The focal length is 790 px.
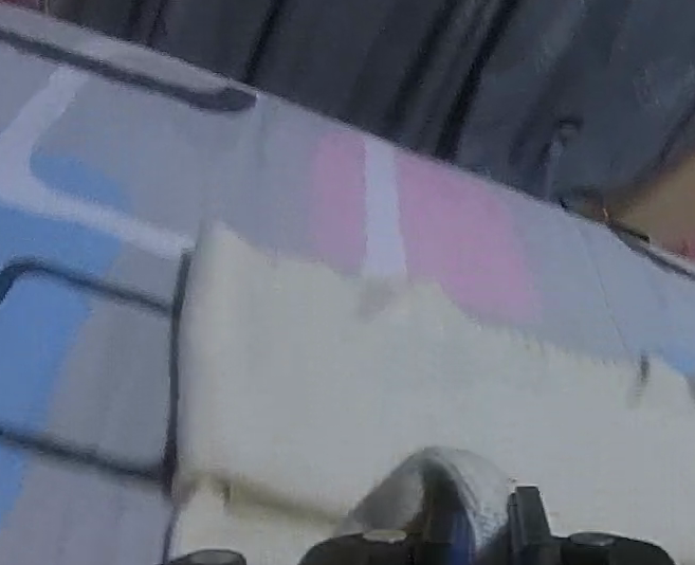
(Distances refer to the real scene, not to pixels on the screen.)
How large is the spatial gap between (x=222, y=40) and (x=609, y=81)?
0.69 meters

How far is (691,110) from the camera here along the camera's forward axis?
1.33m

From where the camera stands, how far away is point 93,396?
0.30 meters

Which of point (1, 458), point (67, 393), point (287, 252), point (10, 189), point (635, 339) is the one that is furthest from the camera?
point (635, 339)

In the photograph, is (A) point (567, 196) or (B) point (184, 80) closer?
(B) point (184, 80)

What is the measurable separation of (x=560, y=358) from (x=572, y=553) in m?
0.35

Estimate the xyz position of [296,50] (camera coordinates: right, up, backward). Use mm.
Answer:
(-99, 411, -1363)

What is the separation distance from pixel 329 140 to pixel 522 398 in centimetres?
26.1

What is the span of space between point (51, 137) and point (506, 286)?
0.30 metres

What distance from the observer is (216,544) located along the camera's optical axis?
0.858 feet

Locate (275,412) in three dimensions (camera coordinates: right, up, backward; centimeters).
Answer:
(-3.0, -5.3, -32.3)

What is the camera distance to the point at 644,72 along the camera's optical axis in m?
1.31

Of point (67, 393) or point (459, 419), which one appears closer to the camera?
point (67, 393)

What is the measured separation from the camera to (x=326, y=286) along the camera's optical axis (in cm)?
41.2

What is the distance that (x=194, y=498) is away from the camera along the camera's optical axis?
0.893 feet

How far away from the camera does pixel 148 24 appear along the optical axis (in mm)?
1332

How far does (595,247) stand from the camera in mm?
594

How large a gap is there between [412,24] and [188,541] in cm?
124.5

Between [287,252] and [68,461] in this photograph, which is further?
[287,252]

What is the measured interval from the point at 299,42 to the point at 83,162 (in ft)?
3.26

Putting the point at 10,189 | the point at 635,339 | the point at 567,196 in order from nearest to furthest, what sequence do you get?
the point at 10,189
the point at 635,339
the point at 567,196

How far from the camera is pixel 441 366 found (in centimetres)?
39.2

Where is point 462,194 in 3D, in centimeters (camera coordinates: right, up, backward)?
(8.4, 6.6, -57.7)
